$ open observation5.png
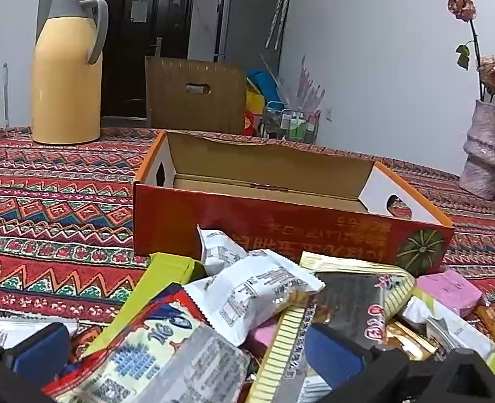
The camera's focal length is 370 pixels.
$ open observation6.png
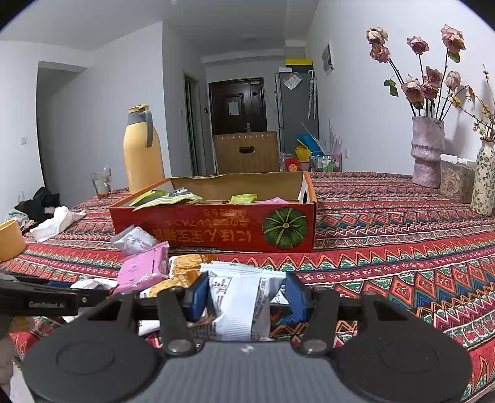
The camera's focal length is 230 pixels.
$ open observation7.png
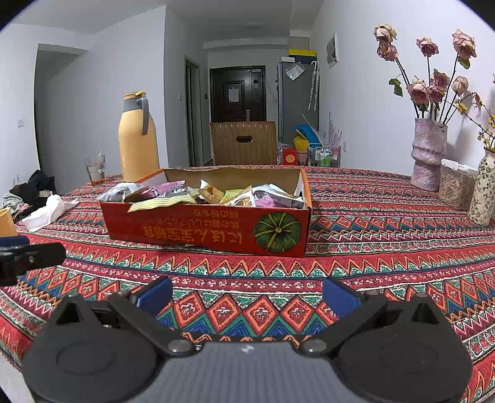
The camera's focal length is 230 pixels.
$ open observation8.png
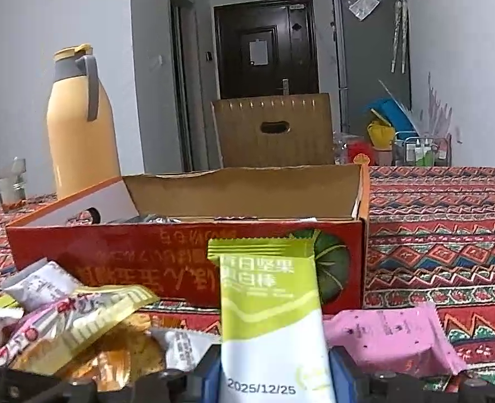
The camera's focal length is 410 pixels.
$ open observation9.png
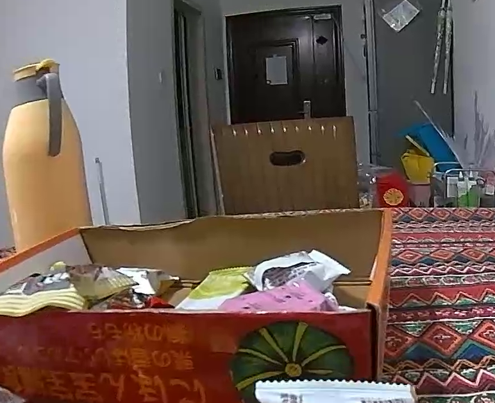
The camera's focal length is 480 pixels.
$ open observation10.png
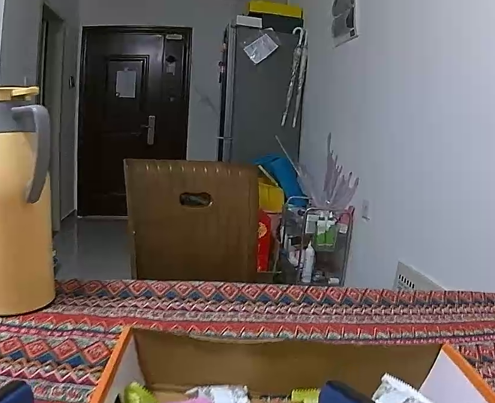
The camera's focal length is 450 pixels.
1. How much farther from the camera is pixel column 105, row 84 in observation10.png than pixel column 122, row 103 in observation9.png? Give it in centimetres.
168.8cm.
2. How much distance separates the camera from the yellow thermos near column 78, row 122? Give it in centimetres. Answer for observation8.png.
72.9cm.
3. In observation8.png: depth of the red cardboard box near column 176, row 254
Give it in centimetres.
30.0cm.
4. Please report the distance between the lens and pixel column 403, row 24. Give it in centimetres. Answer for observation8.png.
282.4cm.
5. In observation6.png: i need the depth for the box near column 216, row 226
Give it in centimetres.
30.7cm.
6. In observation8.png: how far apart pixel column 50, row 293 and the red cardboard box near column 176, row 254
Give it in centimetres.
10.7cm.
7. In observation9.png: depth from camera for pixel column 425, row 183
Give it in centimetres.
219.0cm.
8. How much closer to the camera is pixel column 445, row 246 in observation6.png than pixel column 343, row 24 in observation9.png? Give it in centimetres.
437.5cm.
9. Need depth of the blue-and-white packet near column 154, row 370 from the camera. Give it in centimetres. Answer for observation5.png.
16.5cm.
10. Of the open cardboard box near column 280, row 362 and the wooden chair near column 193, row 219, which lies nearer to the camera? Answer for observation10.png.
The open cardboard box.
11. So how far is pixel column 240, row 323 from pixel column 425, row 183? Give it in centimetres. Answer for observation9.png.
216.4cm.
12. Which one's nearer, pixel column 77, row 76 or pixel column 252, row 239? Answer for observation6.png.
Pixel column 252, row 239.
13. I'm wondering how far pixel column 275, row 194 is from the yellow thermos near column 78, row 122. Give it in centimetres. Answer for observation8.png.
44.1cm.
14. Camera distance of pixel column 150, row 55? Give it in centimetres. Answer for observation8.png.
312.5cm.
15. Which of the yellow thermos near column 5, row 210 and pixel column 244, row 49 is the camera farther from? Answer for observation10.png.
Pixel column 244, row 49.
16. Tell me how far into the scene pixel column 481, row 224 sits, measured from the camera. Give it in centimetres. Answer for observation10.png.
120.7cm.
